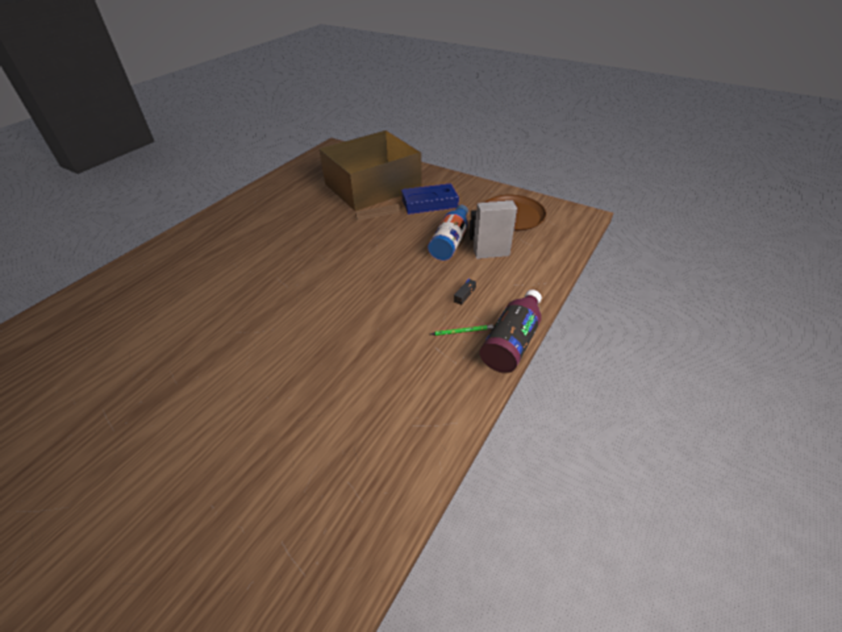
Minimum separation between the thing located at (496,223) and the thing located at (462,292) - 9 cm
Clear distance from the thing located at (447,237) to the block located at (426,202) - 5 cm
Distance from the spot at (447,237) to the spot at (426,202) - 20 cm
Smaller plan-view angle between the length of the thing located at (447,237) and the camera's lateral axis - 70°
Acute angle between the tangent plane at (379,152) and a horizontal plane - 90°
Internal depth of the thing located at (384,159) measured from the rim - 10 cm
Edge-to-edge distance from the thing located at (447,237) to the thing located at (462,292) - 8 cm
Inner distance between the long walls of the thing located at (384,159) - 17 cm
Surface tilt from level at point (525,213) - 0°
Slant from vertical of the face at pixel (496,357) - 0°
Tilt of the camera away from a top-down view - 46°
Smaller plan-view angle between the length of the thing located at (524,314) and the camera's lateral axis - 61°
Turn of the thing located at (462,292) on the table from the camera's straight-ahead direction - 34°
